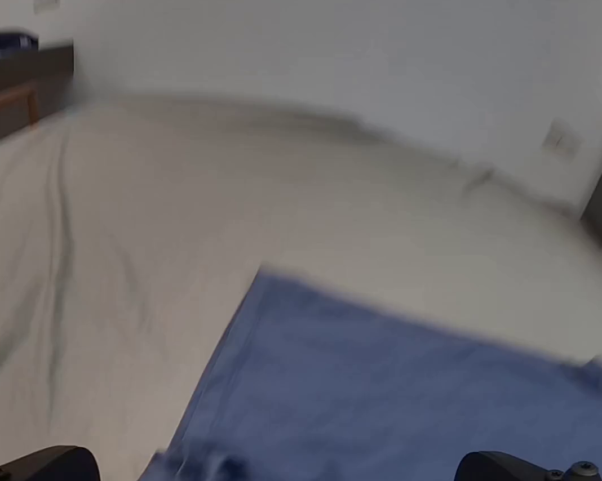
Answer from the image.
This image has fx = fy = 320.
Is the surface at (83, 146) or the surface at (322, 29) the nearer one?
surface at (83, 146)
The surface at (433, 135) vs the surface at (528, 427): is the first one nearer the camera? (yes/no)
no
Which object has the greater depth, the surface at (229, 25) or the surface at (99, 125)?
surface at (229, 25)
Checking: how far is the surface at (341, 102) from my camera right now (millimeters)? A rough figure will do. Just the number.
1085
